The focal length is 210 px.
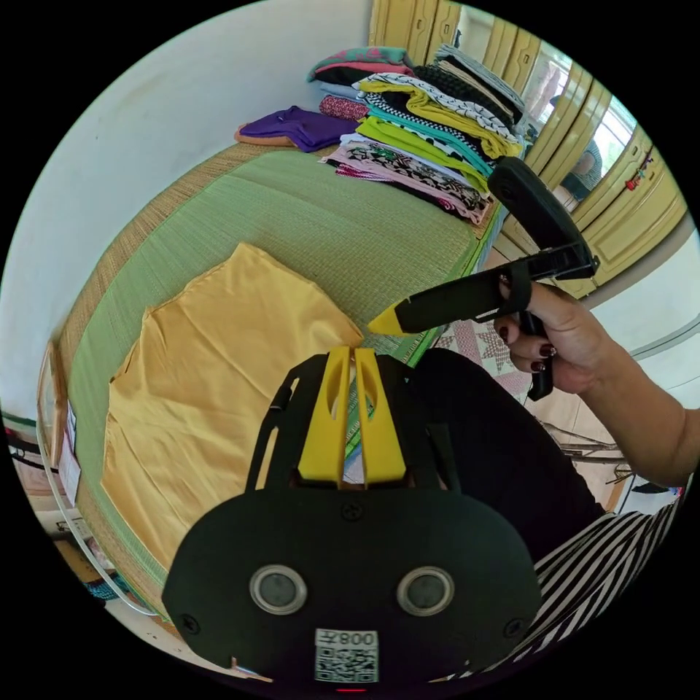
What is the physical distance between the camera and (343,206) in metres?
0.589

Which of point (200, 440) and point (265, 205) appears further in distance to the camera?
point (265, 205)

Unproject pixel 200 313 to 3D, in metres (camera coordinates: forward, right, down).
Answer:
(0.457, -0.400, -0.117)

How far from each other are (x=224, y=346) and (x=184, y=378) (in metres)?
0.133

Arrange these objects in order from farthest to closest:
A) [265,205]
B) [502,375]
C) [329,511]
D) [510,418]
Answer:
[502,375], [265,205], [510,418], [329,511]

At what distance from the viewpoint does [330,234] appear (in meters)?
0.552

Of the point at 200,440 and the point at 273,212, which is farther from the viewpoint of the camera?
the point at 273,212

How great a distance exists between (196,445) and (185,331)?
0.953ft

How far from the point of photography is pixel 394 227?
0.575 m

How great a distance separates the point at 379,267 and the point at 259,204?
1.708 feet

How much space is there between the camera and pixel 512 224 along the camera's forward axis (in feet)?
3.903

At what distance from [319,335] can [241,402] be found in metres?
0.227

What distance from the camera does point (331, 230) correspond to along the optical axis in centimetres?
55.6

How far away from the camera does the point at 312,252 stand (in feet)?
1.746

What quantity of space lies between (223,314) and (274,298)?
14.2 centimetres

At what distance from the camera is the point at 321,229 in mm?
557

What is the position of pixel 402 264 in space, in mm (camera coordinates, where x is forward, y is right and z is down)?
(539, 144, -262)

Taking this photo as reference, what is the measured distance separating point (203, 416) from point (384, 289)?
1.770ft

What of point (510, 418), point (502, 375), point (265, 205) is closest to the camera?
point (510, 418)

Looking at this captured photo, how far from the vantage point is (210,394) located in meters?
0.404

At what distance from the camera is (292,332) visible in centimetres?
45.2

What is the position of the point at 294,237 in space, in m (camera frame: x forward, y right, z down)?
(0.545, -0.168, -0.359)

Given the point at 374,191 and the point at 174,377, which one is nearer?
the point at 174,377
